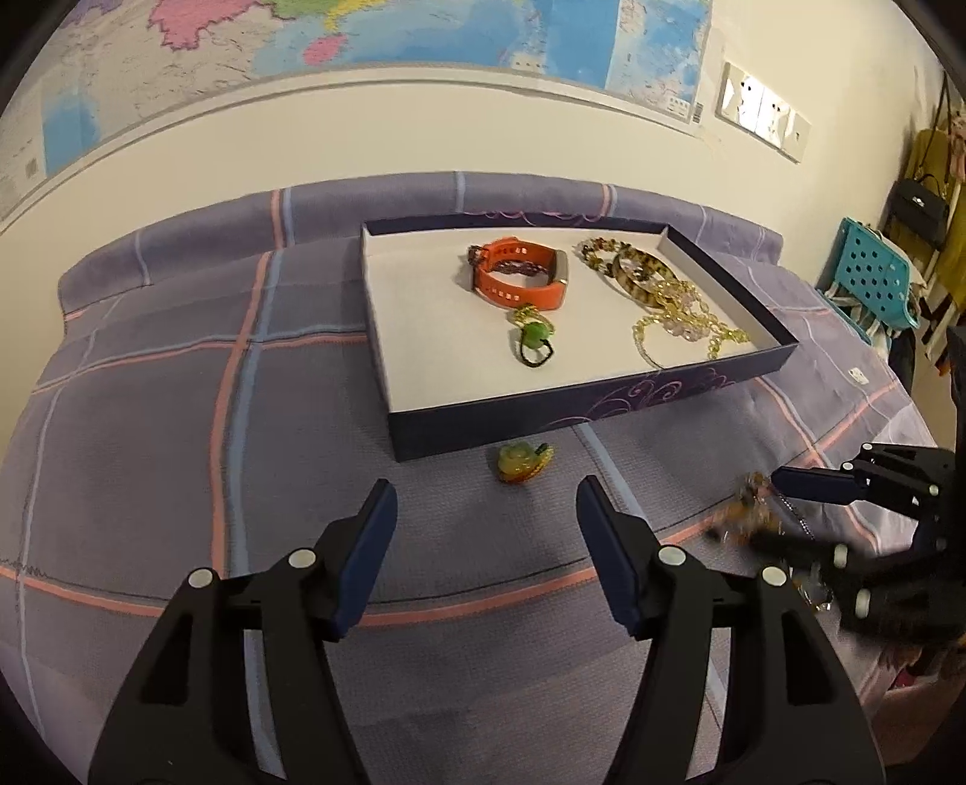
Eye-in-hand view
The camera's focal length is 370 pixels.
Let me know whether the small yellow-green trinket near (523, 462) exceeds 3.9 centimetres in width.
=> no
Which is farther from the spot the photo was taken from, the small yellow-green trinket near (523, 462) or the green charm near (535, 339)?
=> the green charm
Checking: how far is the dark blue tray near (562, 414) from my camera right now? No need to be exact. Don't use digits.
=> sixteen centimetres
